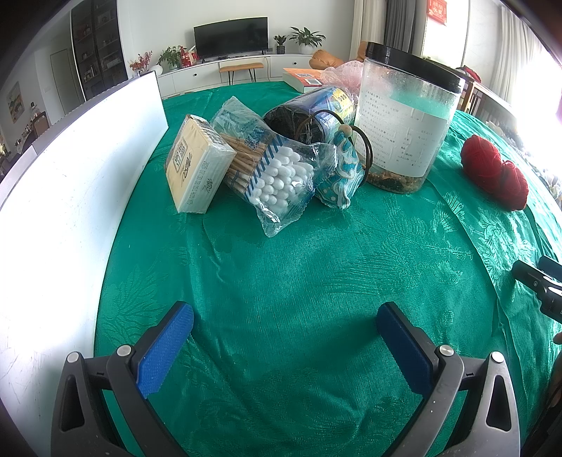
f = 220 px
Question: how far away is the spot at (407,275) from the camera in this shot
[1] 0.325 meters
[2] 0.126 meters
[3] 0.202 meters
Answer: 2

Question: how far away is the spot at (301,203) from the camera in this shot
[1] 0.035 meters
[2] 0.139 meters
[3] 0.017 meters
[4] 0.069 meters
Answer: 2

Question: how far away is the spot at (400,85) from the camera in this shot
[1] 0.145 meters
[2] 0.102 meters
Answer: 2

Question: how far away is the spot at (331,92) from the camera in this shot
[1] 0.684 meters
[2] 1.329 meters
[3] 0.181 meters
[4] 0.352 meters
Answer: 3

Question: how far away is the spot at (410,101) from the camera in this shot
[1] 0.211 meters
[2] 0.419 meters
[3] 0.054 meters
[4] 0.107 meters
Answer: 4

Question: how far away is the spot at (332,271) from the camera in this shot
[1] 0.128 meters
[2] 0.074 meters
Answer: 1

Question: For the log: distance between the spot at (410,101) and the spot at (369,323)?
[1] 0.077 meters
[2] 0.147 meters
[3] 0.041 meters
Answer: 2

